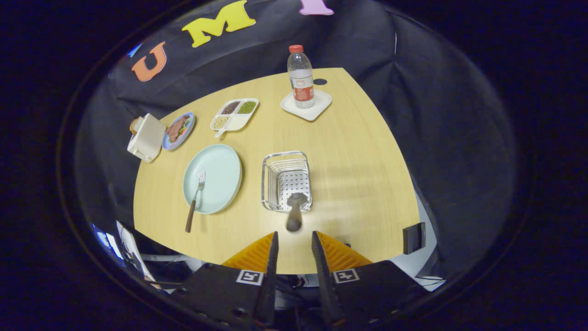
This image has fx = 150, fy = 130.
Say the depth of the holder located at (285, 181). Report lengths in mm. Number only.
320
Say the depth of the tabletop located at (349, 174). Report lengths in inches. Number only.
12.3
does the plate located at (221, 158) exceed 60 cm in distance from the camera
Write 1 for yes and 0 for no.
0
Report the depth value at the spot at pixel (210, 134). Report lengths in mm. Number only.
436
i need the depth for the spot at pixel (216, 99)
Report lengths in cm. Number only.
54.3
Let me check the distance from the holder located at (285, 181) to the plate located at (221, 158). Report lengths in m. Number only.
0.207
